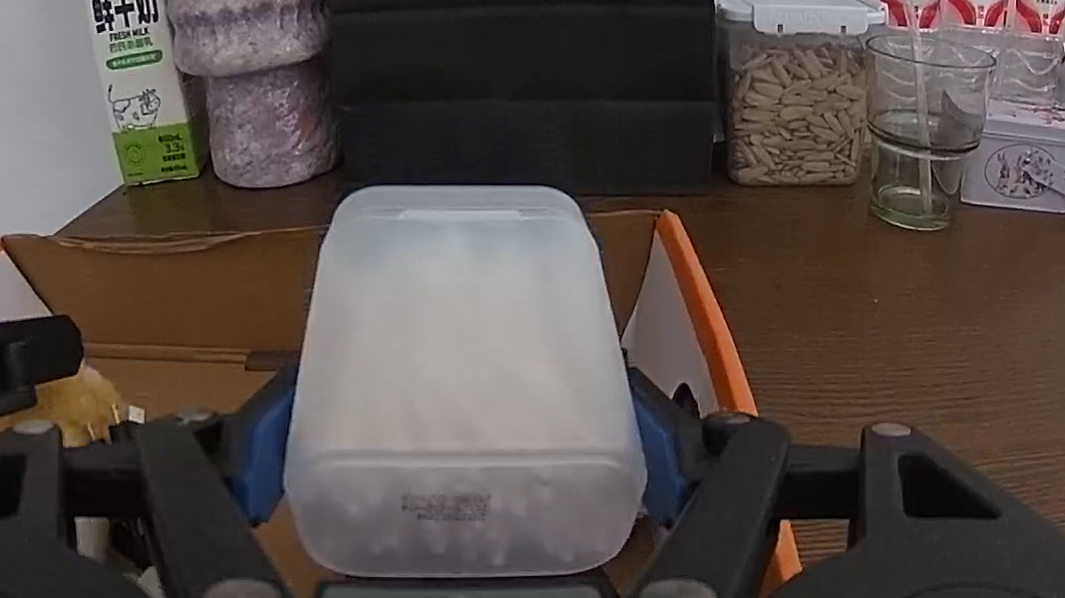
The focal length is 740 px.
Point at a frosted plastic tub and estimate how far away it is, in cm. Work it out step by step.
Pixel: (463, 384)
Endpoints: (297, 382), (628, 382)
Span in the image = 628 - 297 = 331 px
Actual span: about 5.1 cm
Distance from the camera = focal length * actual span / span in the image = 740 * 5.1 / 331 = 11.4 cm
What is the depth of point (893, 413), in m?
0.26
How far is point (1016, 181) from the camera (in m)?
0.40
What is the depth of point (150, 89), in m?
0.56
